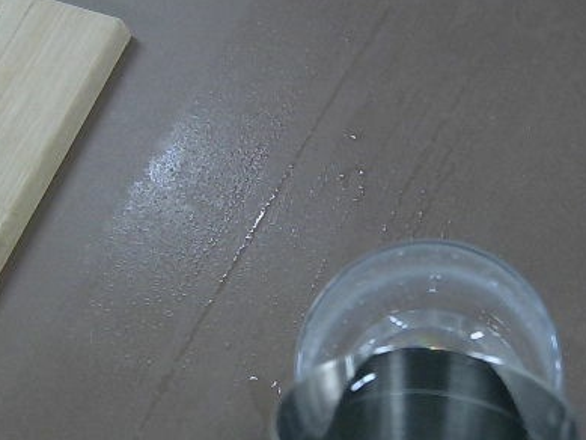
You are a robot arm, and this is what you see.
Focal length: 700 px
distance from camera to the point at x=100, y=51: 44.6 cm
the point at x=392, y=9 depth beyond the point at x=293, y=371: 7.3 cm
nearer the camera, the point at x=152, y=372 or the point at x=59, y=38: The point at x=152, y=372
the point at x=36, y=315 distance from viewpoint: 40.4 cm
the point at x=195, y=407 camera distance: 36.6 cm
